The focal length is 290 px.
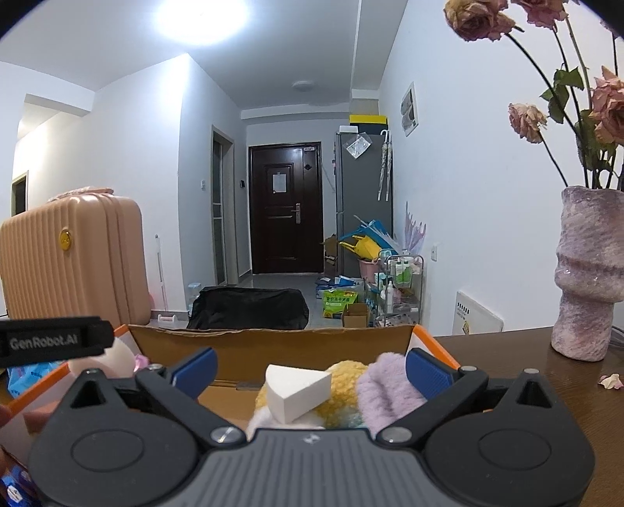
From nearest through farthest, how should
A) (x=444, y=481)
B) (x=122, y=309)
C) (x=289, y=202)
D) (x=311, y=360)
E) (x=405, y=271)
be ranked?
1. (x=444, y=481)
2. (x=311, y=360)
3. (x=122, y=309)
4. (x=405, y=271)
5. (x=289, y=202)

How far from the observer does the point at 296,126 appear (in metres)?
4.179

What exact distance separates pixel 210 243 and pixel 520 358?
3.273 meters

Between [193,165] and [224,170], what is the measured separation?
3.737 ft

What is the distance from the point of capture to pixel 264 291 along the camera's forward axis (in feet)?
3.817

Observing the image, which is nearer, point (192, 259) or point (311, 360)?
point (311, 360)

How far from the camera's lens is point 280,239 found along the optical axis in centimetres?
467.8

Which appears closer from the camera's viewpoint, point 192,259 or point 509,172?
point 509,172

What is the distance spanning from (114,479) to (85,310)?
37.6cm

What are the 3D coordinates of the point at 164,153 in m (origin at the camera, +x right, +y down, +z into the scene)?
(-1.398, -1.214, 2.286)

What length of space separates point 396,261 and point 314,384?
66.51 inches

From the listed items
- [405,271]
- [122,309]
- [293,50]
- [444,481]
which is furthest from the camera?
[293,50]

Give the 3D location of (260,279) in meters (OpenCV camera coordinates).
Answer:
(-0.833, -0.045, 4.565)

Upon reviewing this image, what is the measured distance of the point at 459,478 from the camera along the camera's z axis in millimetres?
39

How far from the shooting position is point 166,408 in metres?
0.063

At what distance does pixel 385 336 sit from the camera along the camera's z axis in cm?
28.7

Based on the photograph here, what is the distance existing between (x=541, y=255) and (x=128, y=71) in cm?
374.3

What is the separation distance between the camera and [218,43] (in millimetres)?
2006

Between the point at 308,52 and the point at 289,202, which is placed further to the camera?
the point at 289,202

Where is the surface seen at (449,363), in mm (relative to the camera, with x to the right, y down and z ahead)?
(106, 63, 201)

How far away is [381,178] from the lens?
2699mm

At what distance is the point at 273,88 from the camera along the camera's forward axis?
326.9cm

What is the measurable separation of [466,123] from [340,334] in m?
1.236
